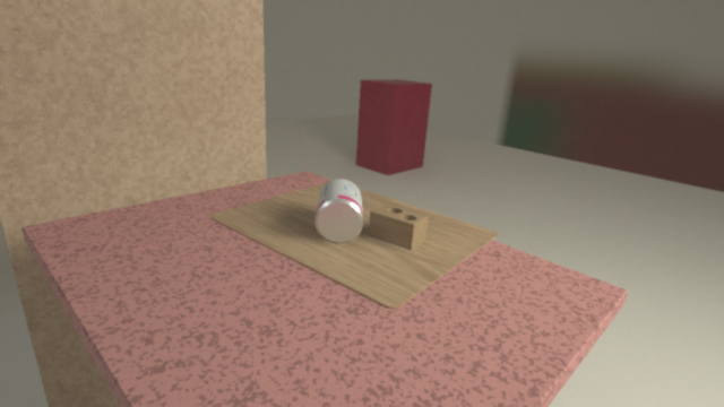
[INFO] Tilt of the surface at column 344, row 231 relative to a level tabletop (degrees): 90
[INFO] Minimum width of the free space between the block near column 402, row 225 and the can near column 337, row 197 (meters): 0.01
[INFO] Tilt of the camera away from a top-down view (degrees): 70
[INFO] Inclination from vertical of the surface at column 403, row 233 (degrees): 0
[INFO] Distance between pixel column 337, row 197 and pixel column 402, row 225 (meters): 0.11
